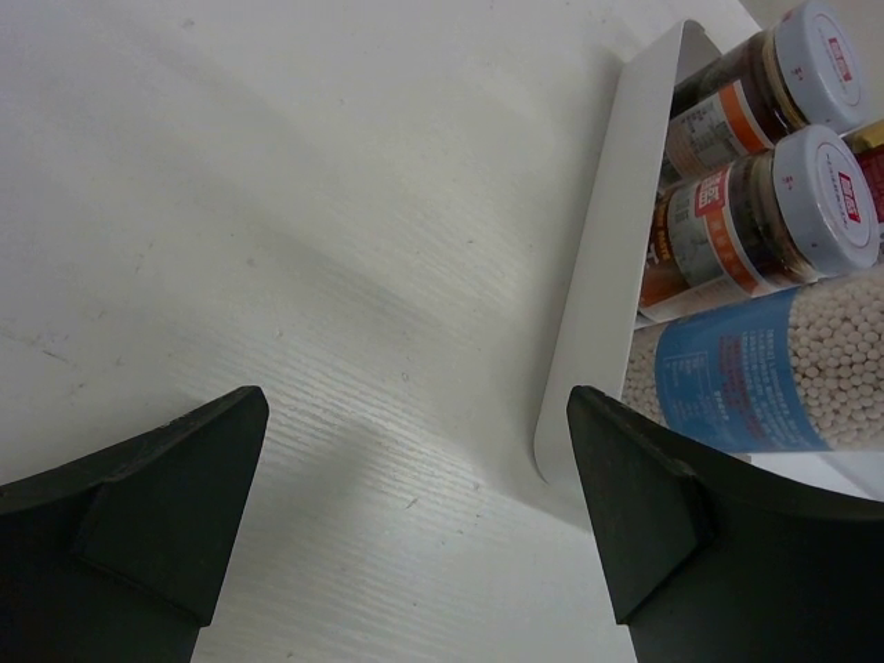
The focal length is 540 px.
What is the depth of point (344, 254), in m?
0.197
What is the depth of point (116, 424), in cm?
14.7
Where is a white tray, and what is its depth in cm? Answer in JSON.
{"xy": [590, 355], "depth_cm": 21.7}
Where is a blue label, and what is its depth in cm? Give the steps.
Pixel: (725, 383)
Edge pixels: (720, 310), (749, 452)
Size in the image = sqrt((749 - 720)**2 + (452 - 310)**2) = 145 px
Actual size ~ 5.3 cm
Depth = focal length * actual size / size in the image = 540 * 5.3 / 145 = 19.7 cm
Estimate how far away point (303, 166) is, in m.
0.196
